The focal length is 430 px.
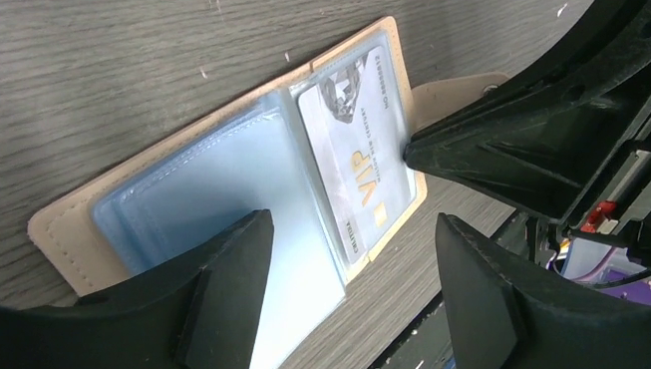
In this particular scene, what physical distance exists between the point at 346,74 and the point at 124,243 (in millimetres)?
102

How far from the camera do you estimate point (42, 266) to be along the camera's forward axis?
11.9 cm

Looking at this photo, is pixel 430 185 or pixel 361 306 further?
pixel 430 185

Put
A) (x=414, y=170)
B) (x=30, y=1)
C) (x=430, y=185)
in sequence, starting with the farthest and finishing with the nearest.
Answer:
(x=430, y=185)
(x=414, y=170)
(x=30, y=1)

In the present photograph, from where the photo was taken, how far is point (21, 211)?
11.3 centimetres

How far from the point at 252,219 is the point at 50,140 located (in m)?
0.057

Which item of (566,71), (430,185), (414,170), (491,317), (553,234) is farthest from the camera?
(553,234)

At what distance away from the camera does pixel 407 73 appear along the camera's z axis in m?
0.214

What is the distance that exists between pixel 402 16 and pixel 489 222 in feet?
0.621

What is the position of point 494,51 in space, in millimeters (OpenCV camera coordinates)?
(114, -89, 278)

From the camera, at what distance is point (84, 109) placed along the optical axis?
118 mm

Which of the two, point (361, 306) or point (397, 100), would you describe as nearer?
point (397, 100)

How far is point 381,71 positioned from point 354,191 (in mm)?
55

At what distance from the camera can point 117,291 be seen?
84mm

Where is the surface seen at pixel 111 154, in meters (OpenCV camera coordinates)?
(-0.060, -0.009, 0.125)

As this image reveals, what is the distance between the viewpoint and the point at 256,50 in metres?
0.151

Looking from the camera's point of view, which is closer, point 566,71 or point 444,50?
point 566,71

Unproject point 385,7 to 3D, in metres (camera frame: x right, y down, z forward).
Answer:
(0.028, -0.081, 0.193)

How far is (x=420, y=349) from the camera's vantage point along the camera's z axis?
279mm

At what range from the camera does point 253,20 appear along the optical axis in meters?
0.148

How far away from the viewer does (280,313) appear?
0.175 m

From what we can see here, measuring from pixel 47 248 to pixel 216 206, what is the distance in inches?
1.86

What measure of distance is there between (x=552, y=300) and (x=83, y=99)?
4.73 inches
